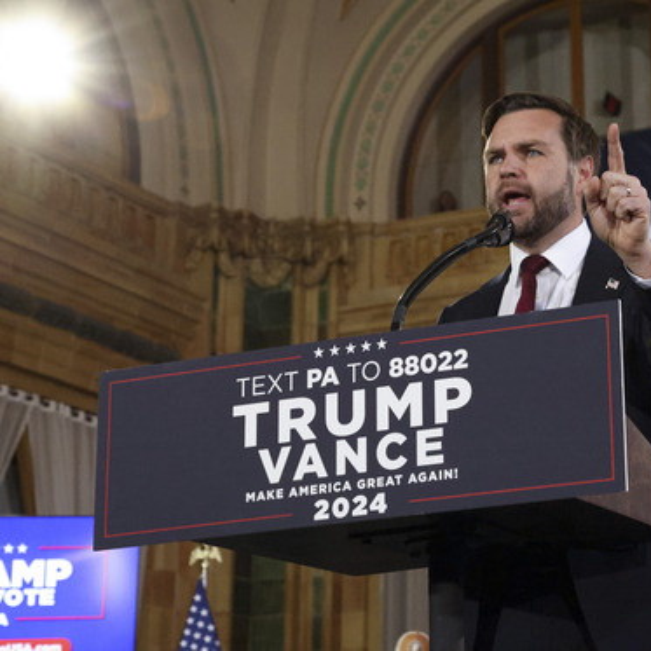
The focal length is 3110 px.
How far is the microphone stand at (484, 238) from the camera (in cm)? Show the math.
Edge pixels: (391, 317), (513, 222)
Physical size across the view ~ 20.8 cm
Apparent size = sqrt((513 - 391)**2 + (317 - 222)**2) = 155 px
Depth = focal length * physical size / apparent size = 3110 * 20.8 / 155 = 417.3 cm
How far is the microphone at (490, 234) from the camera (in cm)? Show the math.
Edge pixels: (508, 213), (473, 249)
Physical size across the view ~ 6.7 cm
Apparent size = sqrt((508 - 473)**2 + (249 - 213)**2) = 50 px
Depth = focal length * physical size / apparent size = 3110 * 6.7 / 50 = 416.7 cm
